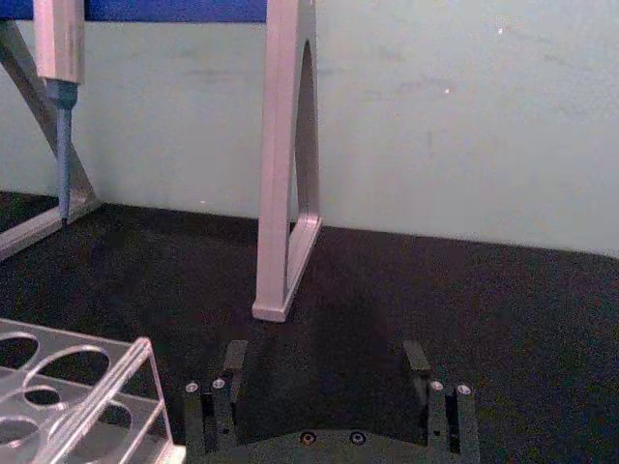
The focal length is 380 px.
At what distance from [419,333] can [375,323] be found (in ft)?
0.108

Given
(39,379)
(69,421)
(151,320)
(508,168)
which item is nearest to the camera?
(69,421)

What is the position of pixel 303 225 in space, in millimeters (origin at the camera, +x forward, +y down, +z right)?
(406, -7, -4)

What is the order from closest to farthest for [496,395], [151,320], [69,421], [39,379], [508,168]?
[69,421] < [39,379] < [496,395] < [151,320] < [508,168]

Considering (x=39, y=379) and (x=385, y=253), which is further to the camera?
(x=385, y=253)

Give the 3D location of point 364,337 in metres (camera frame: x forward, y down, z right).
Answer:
(0.281, 0.078, 0.042)

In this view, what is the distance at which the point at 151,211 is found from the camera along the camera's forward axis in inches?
18.53

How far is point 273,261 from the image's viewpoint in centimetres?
28.5

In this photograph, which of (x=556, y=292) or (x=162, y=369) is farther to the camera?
(x=556, y=292)

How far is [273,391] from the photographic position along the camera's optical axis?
0.779 ft

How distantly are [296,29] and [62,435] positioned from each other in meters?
0.241

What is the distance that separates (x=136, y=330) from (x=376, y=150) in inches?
11.17

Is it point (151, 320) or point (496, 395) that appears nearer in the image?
point (496, 395)

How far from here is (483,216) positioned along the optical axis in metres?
0.412

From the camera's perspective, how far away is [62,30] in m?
0.254

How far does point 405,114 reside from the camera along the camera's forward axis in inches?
15.06

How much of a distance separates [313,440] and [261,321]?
0.197m

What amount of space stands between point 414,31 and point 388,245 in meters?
0.208

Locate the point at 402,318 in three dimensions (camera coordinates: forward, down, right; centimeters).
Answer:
(30.1, 6.8, 7.5)

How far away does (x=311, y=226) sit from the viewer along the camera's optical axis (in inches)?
15.92

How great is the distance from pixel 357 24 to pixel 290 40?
0.145 m

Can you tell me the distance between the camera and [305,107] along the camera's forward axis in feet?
1.060

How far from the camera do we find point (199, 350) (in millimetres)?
268
